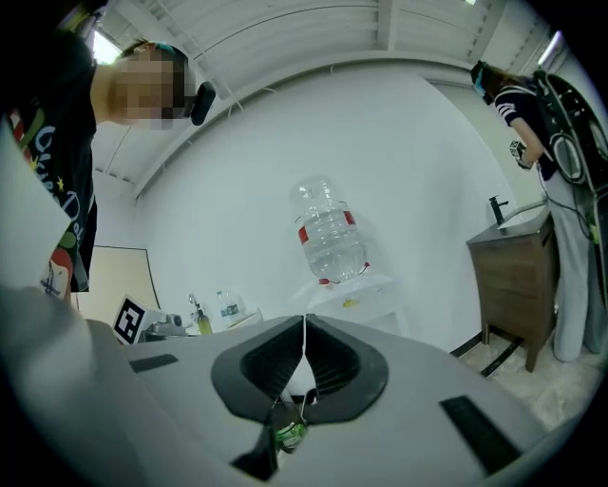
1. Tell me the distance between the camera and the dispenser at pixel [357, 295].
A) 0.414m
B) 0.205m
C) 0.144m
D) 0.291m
A
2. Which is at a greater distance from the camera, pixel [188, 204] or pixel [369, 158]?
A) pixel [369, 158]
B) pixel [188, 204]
B
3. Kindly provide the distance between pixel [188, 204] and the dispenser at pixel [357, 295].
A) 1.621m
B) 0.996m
A
